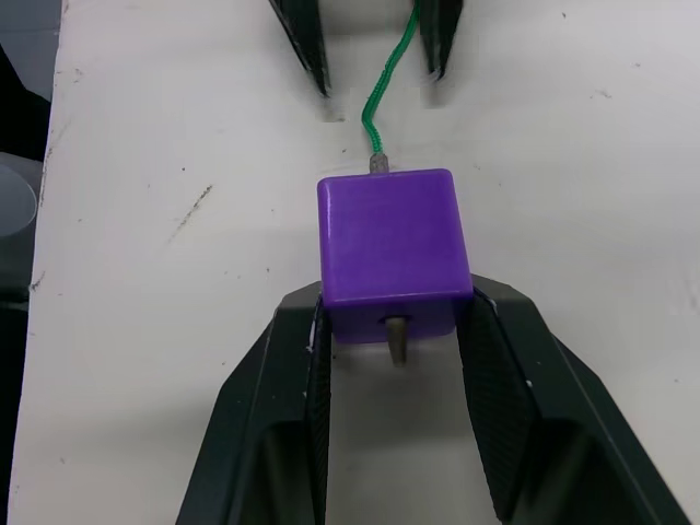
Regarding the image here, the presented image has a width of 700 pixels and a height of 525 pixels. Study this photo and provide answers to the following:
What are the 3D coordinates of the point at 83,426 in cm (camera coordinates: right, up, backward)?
(-6.1, -3.9, -9.7)

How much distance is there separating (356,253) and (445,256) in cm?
1.7

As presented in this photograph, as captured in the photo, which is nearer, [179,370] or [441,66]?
[179,370]

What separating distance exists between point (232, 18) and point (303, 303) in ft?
0.368

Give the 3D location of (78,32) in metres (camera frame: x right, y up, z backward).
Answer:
(-0.090, 0.075, -0.140)

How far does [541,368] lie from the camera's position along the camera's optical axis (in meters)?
0.063

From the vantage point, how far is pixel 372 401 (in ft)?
0.317

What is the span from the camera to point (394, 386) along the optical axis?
9.8cm

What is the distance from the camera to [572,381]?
0.062m

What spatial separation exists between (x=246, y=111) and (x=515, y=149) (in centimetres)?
8.1

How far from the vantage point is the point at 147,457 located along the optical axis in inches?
3.72

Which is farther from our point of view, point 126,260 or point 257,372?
point 126,260

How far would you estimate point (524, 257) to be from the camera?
11.1cm

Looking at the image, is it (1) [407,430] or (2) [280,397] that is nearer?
(2) [280,397]

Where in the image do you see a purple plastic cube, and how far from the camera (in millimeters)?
(393, 252), 82 millimeters

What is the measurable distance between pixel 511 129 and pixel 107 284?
121mm

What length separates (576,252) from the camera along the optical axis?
0.113 metres

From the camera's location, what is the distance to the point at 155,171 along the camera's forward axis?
121mm
